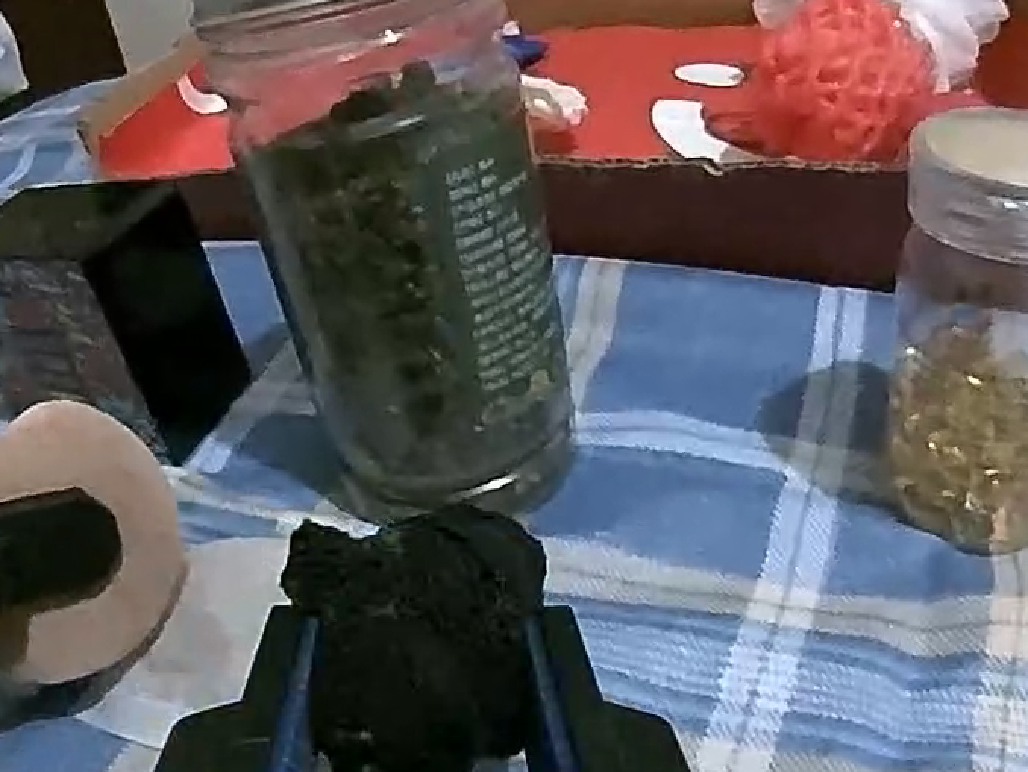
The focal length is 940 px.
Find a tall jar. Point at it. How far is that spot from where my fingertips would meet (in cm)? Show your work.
Where the fingertips would meet: at (420, 656), depth ~ 12.9 cm
Tall jar: at (366, 76), depth ~ 14.9 cm
Forward = object depth - fingertip depth = 14.9 - 12.9 = 2.0 cm
Right of the fingertips ~ -0.9 cm
Down from the fingertips ~ -9.0 cm
Total distance = sqrt(forward**2 + right**2 + down**2) = sqrt(2.0**2 + (-0.9)**2 + (-9.0)**2) = 9.3 cm
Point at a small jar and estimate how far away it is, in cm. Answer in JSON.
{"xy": [1007, 275], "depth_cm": 13.3}
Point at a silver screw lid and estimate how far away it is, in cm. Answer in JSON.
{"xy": [1015, 185], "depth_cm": 12.6}
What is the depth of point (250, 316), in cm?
29.7
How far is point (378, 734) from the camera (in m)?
0.112
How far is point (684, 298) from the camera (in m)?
0.246
